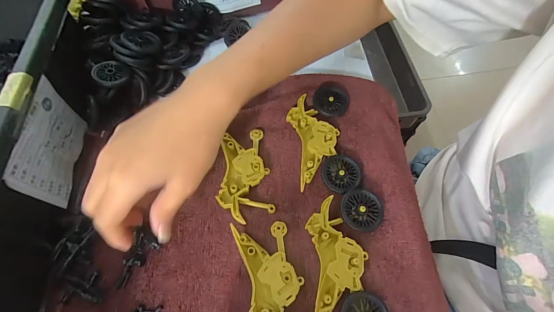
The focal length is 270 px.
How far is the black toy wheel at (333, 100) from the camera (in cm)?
29.4
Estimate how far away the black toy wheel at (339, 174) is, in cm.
25.8
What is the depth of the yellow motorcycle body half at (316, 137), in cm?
27.4
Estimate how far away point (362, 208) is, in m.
0.235
